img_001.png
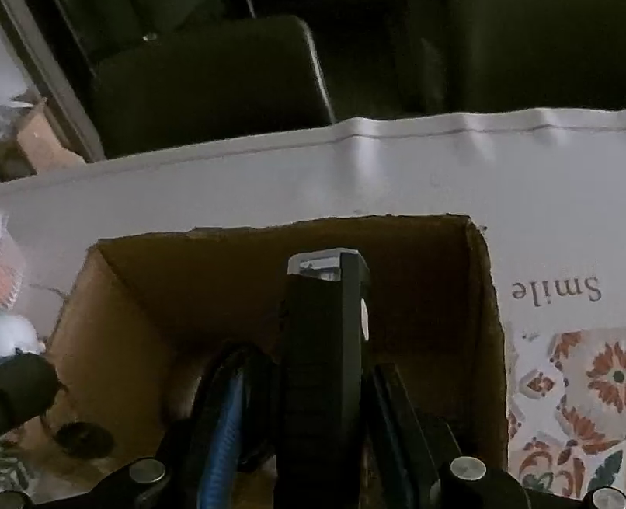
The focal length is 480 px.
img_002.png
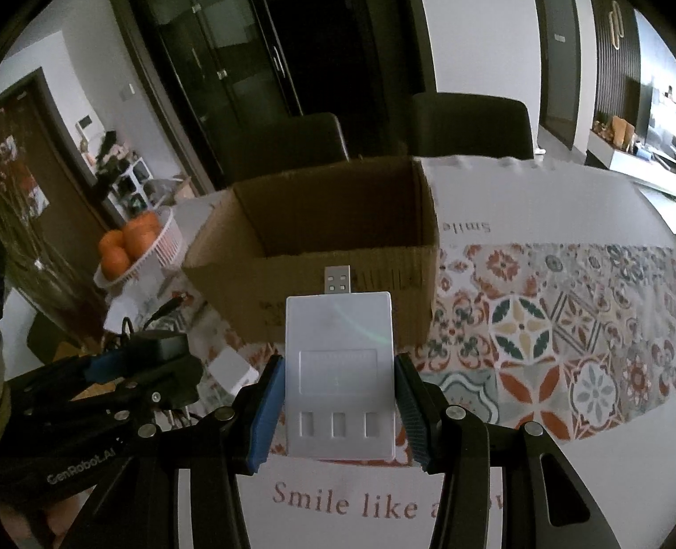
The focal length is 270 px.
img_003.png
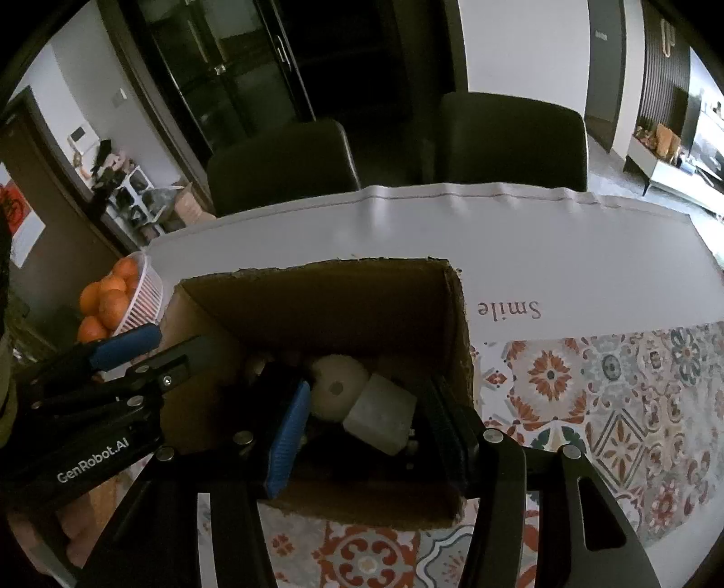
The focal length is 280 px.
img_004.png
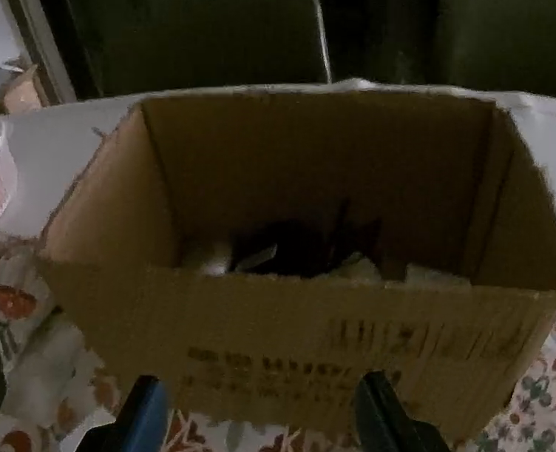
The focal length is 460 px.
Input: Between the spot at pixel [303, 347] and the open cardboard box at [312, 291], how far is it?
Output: around 39mm
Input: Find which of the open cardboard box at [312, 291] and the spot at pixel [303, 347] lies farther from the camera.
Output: the spot at pixel [303, 347]
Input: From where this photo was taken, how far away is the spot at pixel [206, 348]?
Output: around 206mm
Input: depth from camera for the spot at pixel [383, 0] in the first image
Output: around 1358mm
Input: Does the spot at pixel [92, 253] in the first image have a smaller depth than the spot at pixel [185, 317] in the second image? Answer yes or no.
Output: yes
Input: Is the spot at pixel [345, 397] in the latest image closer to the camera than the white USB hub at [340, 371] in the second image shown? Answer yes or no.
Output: no
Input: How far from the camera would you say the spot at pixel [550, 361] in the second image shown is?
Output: around 231mm
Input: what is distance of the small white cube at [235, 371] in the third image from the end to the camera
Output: around 294mm
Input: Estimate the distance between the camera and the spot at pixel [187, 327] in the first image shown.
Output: around 346mm
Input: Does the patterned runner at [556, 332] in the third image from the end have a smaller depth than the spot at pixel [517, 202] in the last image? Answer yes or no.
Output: no
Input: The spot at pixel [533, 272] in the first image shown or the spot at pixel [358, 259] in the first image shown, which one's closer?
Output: the spot at pixel [358, 259] in the first image shown
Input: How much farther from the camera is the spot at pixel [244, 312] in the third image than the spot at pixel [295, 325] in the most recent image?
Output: 58mm
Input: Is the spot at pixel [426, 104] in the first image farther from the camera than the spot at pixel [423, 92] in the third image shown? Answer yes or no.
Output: yes
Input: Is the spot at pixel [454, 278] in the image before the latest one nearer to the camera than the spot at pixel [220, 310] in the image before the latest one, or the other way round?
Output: the spot at pixel [454, 278] in the image before the latest one
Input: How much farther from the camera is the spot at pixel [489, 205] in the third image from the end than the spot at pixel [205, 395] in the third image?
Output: 181mm
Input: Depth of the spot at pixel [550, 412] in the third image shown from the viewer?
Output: around 228mm
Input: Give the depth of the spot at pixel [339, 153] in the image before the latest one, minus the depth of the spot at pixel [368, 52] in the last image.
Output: -1071mm
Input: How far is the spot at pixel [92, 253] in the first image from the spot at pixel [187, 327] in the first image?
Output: around 96mm
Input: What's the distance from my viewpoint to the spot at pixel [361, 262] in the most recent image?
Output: around 327mm
